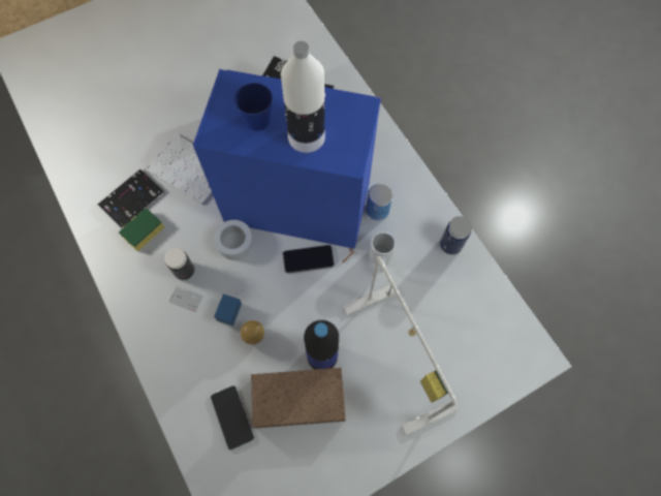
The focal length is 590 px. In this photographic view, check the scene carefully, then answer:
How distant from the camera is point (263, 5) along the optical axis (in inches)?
83.69

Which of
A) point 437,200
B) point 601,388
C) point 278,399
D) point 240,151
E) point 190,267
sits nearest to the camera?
point 240,151

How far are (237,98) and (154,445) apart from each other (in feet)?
5.297

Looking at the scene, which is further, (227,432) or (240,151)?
(227,432)

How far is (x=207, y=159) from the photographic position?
56.78 inches

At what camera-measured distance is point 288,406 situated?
1549 millimetres

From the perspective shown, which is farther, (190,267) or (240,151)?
(190,267)

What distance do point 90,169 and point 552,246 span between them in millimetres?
1988

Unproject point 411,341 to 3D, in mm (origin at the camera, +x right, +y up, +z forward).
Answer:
(231, -266, 1671)

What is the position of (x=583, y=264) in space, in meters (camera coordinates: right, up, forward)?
(1.152, -0.073, 2.674)

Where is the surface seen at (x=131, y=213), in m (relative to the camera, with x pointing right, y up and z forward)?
(-0.611, 0.106, 1.802)

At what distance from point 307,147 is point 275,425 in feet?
2.381

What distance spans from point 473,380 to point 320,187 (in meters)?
0.692

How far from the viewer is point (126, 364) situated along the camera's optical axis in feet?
8.200

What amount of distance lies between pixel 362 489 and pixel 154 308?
76.7 centimetres

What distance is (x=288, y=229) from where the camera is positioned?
1747mm

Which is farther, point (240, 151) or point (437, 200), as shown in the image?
point (437, 200)

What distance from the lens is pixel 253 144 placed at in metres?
1.398

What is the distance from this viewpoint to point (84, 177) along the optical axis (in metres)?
1.863

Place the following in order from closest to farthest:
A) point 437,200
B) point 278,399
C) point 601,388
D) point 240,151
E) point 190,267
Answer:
point 240,151 < point 278,399 < point 190,267 < point 437,200 < point 601,388

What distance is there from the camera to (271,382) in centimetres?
157.2

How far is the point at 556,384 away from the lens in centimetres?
247.2

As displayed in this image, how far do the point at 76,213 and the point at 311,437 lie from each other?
98.9cm
